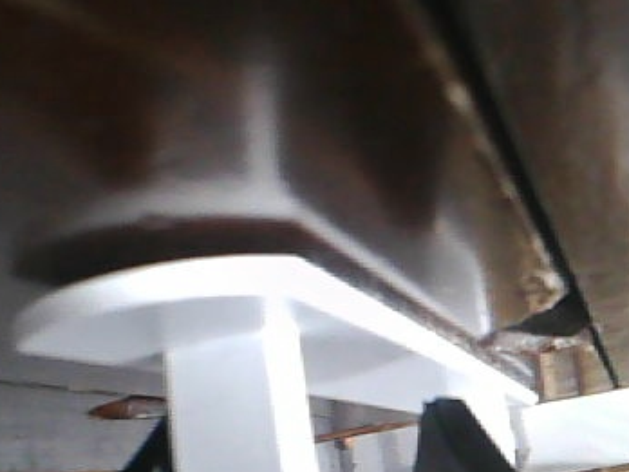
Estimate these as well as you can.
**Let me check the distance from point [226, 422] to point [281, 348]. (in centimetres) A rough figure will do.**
1 cm.

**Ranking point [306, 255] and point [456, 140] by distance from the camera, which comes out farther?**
Point [306, 255].

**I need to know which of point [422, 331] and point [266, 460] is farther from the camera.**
Point [422, 331].

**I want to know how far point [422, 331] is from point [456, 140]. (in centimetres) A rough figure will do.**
6 cm.

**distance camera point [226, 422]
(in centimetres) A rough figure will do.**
9 cm.

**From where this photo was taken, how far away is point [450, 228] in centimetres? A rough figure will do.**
9 cm.

